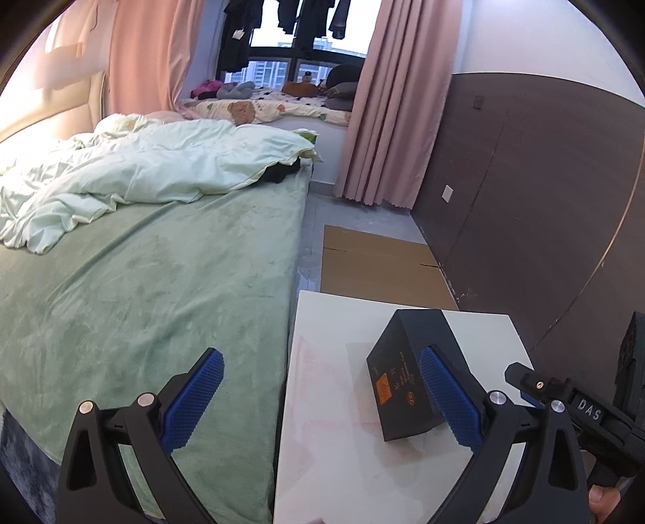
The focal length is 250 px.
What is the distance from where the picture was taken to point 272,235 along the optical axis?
19.99 inches

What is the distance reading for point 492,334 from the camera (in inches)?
15.08

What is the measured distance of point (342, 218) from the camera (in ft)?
5.238

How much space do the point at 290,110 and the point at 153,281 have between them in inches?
61.50

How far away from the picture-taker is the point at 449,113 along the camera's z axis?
1.242 meters

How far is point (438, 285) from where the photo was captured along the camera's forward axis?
48.18 inches

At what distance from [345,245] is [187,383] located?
130.4cm

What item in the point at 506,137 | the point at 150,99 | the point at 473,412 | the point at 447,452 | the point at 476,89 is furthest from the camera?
the point at 150,99

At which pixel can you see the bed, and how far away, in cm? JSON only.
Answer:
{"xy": [141, 274], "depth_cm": 34.4}

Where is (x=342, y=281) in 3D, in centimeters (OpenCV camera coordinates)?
(9.0, 2.3, 112.8)

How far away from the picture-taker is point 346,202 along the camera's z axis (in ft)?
5.913

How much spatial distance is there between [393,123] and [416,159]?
0.312m

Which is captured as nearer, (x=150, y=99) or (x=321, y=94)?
(x=150, y=99)

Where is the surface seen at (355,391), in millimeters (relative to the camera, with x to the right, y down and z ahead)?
(40, 140, 278)

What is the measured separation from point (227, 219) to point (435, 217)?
134.3cm

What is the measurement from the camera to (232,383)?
257 mm

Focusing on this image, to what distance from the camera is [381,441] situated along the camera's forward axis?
231 mm

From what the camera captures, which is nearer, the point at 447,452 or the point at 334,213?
the point at 447,452
